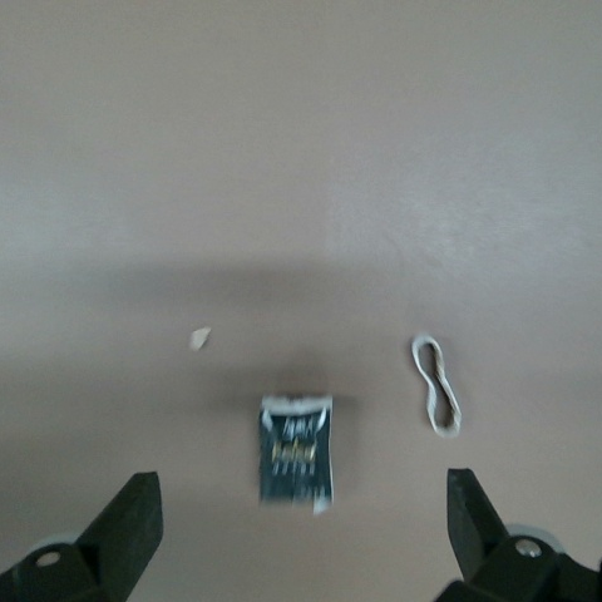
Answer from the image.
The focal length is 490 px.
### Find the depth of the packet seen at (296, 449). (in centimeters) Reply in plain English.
The range from the camera to the packet seen at (296, 449) is 35.1 cm.

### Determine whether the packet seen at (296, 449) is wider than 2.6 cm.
yes

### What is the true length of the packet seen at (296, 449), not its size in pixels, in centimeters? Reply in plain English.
End to end, the packet seen at (296, 449) spans about 7.5 cm.

